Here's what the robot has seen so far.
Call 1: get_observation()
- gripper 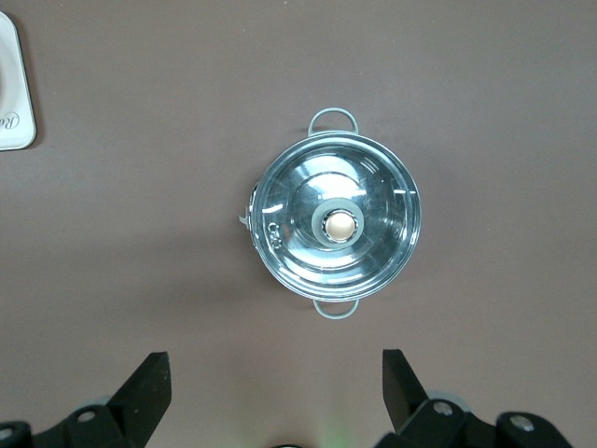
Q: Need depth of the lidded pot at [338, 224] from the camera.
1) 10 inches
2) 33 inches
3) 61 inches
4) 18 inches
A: 4)
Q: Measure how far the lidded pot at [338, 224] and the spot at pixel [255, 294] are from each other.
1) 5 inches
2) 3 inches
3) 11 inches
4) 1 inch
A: 3)
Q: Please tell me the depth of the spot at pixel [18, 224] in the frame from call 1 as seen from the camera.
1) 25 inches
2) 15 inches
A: 1)
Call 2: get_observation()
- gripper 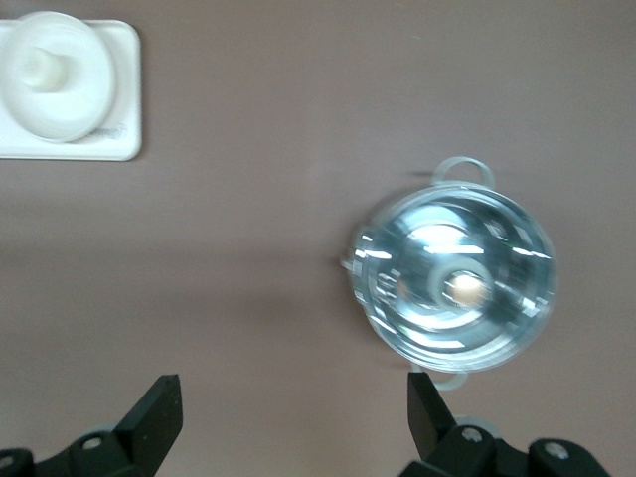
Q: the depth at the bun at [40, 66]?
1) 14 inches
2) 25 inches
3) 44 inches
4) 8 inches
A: 2)
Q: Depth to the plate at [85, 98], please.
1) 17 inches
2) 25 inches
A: 2)
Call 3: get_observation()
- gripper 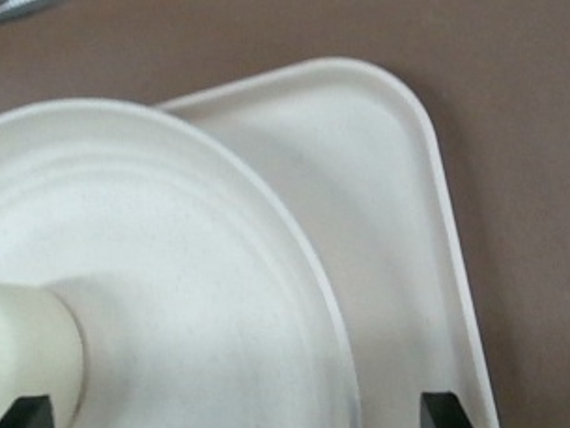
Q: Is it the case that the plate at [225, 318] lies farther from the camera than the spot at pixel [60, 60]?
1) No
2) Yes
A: 1)
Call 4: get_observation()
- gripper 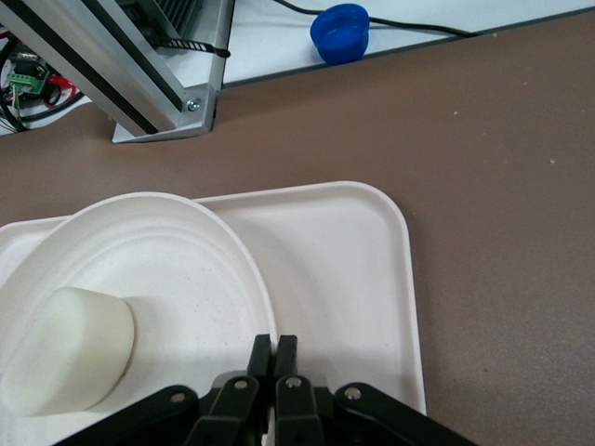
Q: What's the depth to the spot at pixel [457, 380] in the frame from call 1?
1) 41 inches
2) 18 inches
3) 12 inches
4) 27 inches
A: 4)
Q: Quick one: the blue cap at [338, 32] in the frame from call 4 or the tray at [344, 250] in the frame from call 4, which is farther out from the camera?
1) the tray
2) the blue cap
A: 2)
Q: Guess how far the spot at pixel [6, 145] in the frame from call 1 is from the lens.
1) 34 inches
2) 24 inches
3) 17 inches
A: 2)
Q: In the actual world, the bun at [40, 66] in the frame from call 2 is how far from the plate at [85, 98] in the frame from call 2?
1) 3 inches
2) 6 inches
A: 1)
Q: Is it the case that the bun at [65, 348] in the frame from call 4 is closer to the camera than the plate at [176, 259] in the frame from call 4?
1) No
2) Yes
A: 2)
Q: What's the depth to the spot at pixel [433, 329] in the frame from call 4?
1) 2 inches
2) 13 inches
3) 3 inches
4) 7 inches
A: 4)
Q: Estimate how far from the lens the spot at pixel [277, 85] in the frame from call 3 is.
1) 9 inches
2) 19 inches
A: 1)
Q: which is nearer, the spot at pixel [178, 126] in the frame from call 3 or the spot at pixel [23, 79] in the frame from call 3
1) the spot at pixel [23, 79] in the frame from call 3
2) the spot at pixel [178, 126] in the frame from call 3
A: 2)
